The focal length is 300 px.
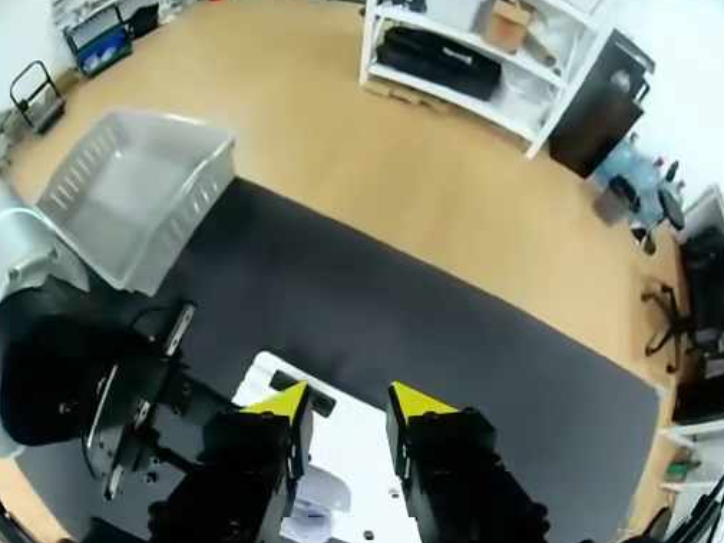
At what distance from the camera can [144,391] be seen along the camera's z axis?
110 mm

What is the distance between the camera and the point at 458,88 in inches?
58.64

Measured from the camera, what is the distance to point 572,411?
0.309m

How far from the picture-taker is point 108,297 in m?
0.312

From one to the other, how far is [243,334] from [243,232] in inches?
5.23

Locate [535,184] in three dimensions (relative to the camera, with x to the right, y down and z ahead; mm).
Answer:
(992, -505, 1486)

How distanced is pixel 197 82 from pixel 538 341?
2.389m

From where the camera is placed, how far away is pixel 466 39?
112.1cm

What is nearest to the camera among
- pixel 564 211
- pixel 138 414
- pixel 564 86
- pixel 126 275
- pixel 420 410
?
pixel 420 410

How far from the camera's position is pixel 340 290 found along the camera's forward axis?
0.351 metres

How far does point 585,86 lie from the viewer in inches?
47.01

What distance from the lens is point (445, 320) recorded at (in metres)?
0.348

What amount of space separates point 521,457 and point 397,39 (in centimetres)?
194.2

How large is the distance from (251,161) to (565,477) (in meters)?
1.596

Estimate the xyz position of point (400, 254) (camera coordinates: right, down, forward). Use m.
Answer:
(0.048, -0.022, 0.379)

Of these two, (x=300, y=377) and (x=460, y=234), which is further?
(x=460, y=234)

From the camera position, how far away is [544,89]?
1.316 m

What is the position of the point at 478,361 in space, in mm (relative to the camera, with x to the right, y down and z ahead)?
(138, 107, 331)

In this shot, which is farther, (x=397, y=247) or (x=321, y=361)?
(x=397, y=247)

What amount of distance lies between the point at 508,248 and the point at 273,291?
1.238 m

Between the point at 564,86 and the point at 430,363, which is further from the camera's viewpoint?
the point at 564,86

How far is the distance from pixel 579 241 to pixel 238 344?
1.727m

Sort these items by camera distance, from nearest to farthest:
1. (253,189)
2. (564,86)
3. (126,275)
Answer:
(126,275) → (253,189) → (564,86)
